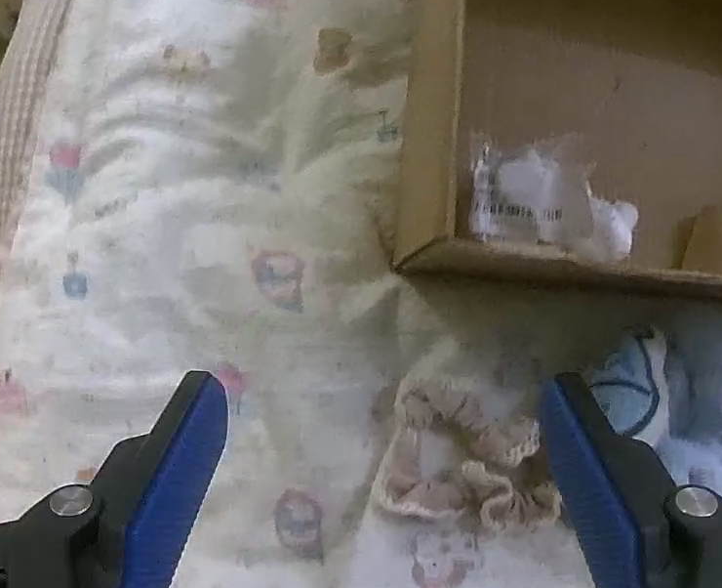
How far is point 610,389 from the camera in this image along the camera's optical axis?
202 mm

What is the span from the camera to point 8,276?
23.1 centimetres

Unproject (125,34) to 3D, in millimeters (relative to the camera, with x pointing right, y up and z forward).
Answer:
(-120, 127, 266)

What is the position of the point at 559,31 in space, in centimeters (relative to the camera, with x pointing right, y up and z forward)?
(10.4, 13.5, 28.0)

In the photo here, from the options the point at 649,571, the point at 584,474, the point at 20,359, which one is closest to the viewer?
the point at 649,571

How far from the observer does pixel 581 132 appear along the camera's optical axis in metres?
0.277

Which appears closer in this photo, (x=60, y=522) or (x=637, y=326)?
(x=60, y=522)

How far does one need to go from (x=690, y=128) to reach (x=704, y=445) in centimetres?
17.5

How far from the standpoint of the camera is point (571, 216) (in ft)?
0.782

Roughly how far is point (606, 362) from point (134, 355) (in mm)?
179

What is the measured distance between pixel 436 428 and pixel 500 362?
3.9cm

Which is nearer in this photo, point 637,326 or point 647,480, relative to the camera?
point 647,480

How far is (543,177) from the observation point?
244 mm

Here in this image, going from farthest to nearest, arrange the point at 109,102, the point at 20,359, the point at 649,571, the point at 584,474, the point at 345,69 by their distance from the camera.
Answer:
1. the point at 345,69
2. the point at 109,102
3. the point at 20,359
4. the point at 584,474
5. the point at 649,571

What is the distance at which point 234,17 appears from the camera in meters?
0.288

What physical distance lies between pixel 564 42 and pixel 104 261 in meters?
0.246

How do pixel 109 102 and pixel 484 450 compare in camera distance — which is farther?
pixel 109 102

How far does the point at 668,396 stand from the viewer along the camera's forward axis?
21.2 centimetres

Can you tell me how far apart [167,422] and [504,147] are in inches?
8.62

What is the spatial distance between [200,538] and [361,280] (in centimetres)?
11.9

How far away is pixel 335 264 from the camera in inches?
9.53

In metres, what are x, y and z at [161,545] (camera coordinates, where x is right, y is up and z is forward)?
(-0.031, -0.040, 0.085)

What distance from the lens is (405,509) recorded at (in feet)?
0.667
